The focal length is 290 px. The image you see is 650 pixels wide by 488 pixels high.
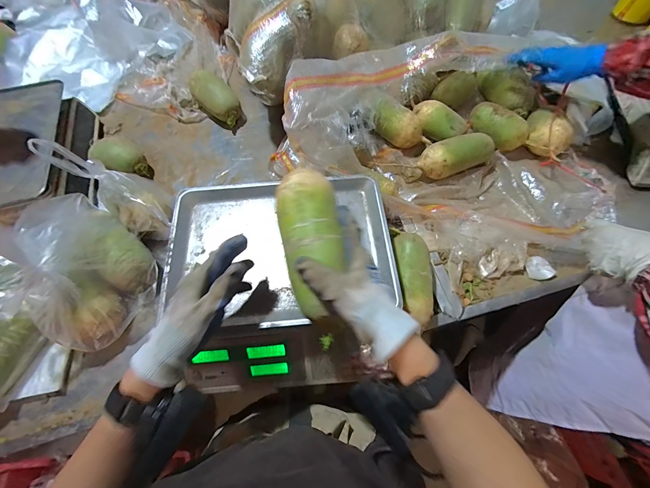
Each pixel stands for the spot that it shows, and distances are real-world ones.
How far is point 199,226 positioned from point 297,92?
269mm

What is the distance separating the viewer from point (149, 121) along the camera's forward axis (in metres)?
0.758

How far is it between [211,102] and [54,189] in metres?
0.363

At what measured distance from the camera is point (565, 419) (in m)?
0.526

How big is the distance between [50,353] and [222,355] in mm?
319

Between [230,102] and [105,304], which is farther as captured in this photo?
[230,102]

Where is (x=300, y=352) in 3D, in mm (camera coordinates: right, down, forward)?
(-37, 160, 434)

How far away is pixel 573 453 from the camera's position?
1.014 meters

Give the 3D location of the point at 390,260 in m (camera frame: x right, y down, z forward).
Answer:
(0.096, 0.024, 0.429)

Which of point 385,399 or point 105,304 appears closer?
point 385,399

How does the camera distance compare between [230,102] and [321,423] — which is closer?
[321,423]

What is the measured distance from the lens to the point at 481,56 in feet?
1.975

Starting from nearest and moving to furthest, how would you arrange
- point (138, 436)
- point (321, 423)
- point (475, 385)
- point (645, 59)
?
point (138, 436) → point (321, 423) → point (645, 59) → point (475, 385)

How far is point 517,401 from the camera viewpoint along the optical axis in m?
0.626

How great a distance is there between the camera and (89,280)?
460 mm

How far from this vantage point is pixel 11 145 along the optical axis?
636 millimetres

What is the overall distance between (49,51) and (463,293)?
1.273 m

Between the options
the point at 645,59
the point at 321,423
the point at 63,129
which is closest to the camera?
the point at 321,423

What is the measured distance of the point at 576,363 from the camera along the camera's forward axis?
19.44 inches

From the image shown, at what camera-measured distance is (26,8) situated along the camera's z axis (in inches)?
34.63

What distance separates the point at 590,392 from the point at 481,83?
2.249ft

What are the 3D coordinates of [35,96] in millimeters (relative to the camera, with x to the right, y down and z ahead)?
(-642, -328, 651)

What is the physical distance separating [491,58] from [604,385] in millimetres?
626
